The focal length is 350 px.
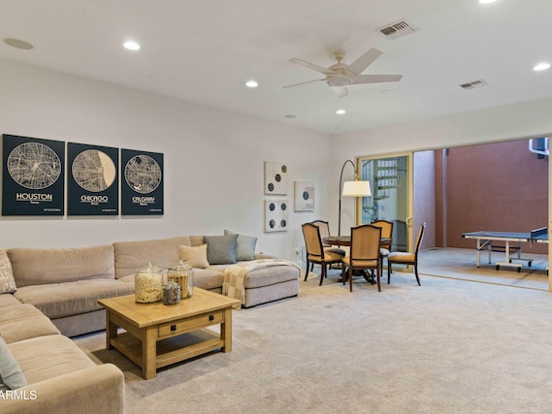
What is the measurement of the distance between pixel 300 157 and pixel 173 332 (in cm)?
493

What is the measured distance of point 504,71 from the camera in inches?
160

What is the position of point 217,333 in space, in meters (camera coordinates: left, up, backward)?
(0.55, -1.20, -3.32)

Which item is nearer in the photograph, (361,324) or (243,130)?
(361,324)

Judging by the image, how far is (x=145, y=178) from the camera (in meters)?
4.81

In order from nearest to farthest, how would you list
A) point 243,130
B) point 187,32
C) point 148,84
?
point 187,32 → point 148,84 → point 243,130

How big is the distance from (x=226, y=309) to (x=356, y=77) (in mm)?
2561

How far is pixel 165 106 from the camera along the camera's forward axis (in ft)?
16.6

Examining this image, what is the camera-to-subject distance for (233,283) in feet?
14.1

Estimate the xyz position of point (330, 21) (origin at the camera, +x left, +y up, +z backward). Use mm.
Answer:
(-466, 1589, -3000)

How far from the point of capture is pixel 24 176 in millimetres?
3856

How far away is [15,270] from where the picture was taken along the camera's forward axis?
3.47 m

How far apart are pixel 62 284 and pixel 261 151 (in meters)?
3.77

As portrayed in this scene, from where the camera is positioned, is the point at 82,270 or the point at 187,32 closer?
the point at 187,32

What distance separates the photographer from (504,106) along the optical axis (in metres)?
5.41

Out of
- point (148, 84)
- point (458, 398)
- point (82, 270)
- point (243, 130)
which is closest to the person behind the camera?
point (458, 398)

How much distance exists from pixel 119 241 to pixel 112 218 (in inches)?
12.5

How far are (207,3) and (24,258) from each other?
303 centimetres

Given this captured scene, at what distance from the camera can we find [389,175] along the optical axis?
700 centimetres

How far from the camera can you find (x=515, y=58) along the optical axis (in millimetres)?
3727

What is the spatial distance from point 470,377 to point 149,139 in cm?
451

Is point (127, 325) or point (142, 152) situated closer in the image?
point (127, 325)

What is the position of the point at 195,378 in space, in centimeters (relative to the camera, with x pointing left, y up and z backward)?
(58, -123, -252)
